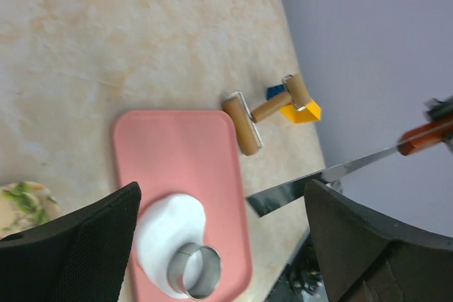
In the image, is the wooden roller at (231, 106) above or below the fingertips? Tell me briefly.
In the image, the wooden roller at (231, 106) is above the fingertips.

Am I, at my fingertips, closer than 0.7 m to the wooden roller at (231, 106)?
Yes

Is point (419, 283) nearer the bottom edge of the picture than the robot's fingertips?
Yes.

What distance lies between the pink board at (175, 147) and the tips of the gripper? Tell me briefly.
Close to 0.249 m.

